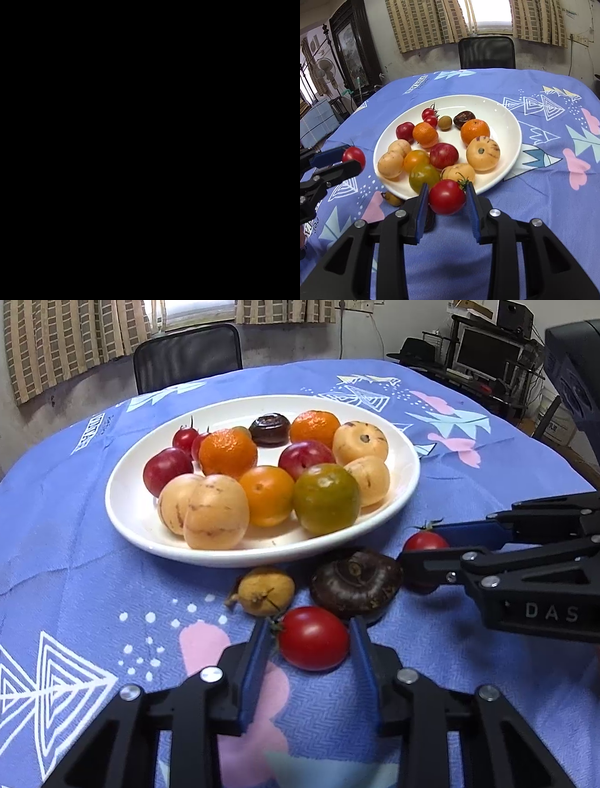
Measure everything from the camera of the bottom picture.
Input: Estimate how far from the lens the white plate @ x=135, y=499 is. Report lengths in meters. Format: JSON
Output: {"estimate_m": 0.192}
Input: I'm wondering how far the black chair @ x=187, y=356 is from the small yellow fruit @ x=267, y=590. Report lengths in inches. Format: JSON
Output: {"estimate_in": 43.4}
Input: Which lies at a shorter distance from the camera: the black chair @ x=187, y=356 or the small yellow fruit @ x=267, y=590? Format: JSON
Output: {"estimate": "small yellow fruit"}
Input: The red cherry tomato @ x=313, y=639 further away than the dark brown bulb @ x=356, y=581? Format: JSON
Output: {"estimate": false}
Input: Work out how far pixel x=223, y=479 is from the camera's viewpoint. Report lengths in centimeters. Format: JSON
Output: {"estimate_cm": 13.3}
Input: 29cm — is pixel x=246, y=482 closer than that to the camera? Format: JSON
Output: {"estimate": true}
